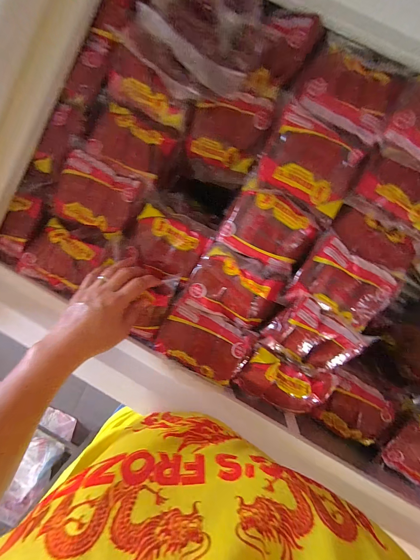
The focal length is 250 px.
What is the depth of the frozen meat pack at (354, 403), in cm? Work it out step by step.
Edge pixels: (330, 394), (387, 429)
Actual span: about 11.1 cm
Apparent span = sqrt((387 - 330)^2 + (429 - 394)^2) = 67 px
Depth = focal length * actual span / apparent span = 250 * 11.1 / 67 = 41.4 cm
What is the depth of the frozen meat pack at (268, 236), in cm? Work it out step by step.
Edge pixels: (231, 206), (308, 250)
Actual span: about 12.0 cm
Apparent span = sqrt((308 - 231)^2 + (250 - 206)^2) = 89 px
Depth = focal length * actual span / apparent span = 250 * 12.0 / 89 = 33.7 cm
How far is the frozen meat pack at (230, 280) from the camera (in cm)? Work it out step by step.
Edge pixels: (193, 269), (278, 305)
Actual span: about 13.0 cm
Apparent span = sqrt((278 - 193)^2 + (305 - 269)^2) = 92 px
Depth = focal length * actual span / apparent span = 250 * 13.0 / 92 = 35.3 cm
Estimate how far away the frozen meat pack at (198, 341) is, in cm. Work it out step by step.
Edge pixels: (164, 322), (244, 362)
Actual span: about 13.3 cm
Apparent span = sqrt((244 - 164)^2 + (362 - 322)^2) = 89 px
Depth = focal length * actual span / apparent span = 250 * 13.3 / 89 = 37.4 cm
